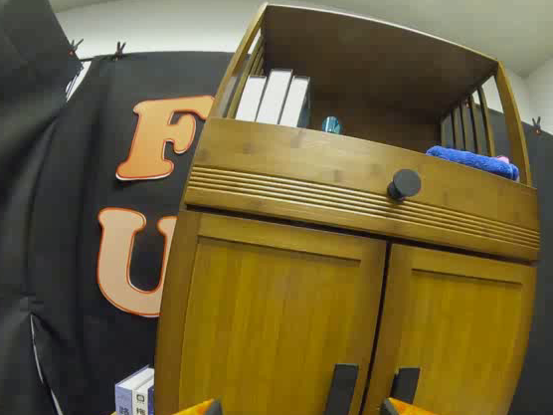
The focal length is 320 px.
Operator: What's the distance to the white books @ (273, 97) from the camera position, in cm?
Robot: Around 53.8 cm
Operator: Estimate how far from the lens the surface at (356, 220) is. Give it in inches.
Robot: Around 15.4 in
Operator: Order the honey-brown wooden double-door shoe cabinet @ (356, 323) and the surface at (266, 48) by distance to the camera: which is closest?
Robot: The honey-brown wooden double-door shoe cabinet @ (356, 323)
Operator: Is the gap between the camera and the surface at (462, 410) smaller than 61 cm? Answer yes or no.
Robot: Yes
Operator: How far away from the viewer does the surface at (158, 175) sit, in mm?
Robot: Around 831 mm
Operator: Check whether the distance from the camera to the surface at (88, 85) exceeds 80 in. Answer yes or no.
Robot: No
